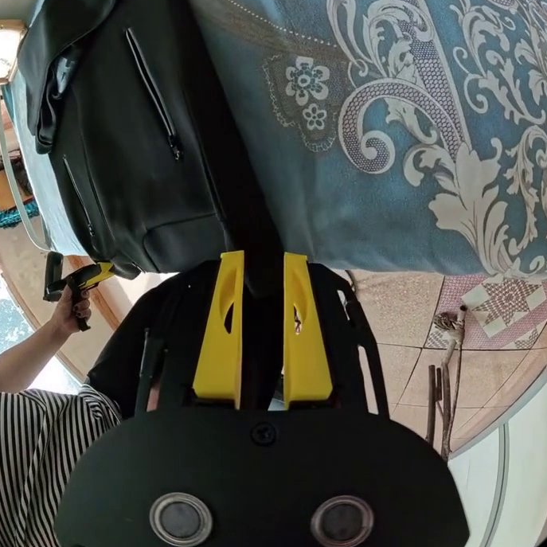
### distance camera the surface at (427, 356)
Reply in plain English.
That's 1.261 m.

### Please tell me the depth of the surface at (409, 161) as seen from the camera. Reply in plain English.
About 0.178 m.

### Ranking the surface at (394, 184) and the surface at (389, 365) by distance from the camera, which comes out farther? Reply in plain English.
That would be the surface at (389, 365).

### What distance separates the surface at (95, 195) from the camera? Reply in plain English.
Its depth is about 0.406 m.

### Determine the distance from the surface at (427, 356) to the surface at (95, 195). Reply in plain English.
The distance is about 1.860 m.

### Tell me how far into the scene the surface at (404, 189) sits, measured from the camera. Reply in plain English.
Close to 0.193 m.

